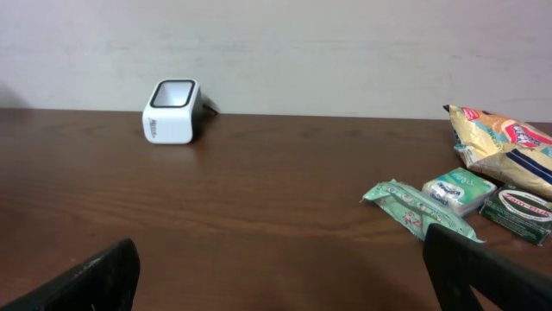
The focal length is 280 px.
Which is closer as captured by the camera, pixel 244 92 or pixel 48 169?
pixel 48 169

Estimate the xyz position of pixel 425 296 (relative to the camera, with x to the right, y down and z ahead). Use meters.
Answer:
(0.139, 0.130, 0.253)

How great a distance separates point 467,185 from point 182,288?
334mm

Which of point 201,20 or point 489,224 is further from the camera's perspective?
point 201,20

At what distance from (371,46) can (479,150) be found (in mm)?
257

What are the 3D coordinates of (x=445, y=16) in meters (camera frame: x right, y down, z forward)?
(0.298, -0.238, 0.480)

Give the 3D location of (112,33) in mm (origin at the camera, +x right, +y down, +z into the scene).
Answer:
(-328, -246, 565)

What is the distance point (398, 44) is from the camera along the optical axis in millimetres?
511

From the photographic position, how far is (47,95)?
0.66 meters

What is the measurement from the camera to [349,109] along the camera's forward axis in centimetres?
58.5

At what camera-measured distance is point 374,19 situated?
0.49 meters

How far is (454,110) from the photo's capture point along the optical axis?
0.42 m

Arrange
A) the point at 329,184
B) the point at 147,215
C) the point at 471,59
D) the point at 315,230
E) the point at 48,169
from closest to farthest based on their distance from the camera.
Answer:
the point at 315,230
the point at 147,215
the point at 329,184
the point at 48,169
the point at 471,59

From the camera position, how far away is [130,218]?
1.134ft

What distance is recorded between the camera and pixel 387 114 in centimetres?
58.1

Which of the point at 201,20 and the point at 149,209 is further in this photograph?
the point at 201,20

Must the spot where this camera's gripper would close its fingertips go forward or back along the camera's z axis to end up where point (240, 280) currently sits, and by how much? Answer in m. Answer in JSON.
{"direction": "forward", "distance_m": 0.176}

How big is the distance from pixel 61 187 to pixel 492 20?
74.1cm

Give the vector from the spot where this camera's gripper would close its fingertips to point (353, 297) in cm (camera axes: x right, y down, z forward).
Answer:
(7.3, 9.6, 15.9)

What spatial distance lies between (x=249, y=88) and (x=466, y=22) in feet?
1.34

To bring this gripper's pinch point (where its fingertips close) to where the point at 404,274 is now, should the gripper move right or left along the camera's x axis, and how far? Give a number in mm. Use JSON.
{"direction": "right", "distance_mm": 128}

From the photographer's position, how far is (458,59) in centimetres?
51.1

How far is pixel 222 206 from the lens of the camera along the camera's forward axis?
36.3 centimetres

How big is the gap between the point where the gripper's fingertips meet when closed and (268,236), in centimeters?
23.1

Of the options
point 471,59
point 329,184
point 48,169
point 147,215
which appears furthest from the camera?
point 471,59

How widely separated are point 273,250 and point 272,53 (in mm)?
387

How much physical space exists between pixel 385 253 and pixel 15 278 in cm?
37.6
